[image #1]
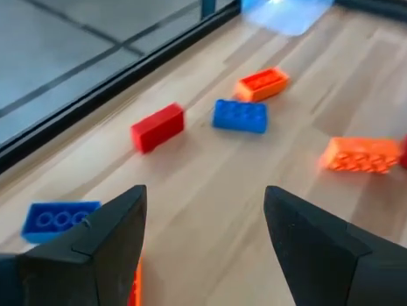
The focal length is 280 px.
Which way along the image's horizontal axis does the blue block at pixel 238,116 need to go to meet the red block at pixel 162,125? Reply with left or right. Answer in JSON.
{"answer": "left"}
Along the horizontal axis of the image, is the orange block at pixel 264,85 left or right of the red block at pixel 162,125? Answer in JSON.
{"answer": "right"}
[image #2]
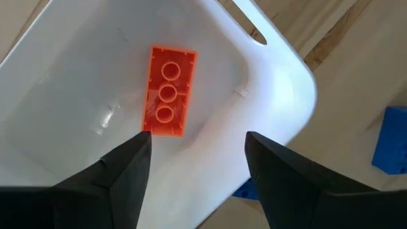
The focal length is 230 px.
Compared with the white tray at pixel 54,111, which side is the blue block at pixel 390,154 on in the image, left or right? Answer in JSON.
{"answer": "right"}
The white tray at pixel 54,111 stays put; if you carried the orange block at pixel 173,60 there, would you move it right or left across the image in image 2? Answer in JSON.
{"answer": "left"}
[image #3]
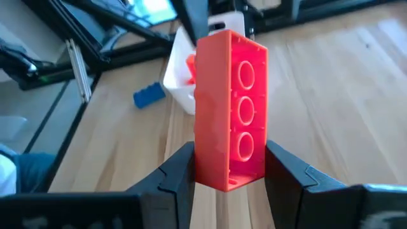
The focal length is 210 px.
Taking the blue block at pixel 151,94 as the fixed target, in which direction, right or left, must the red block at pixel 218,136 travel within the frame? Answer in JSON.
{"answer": "left"}
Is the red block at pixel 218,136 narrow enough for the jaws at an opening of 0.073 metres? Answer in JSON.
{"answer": true}
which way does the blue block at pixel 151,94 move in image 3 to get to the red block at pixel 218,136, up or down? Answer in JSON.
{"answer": "down"}
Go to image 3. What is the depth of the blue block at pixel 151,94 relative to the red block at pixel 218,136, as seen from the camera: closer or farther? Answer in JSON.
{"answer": "farther"}
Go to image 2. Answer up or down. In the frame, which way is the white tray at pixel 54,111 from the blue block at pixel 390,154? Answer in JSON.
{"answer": "up"}
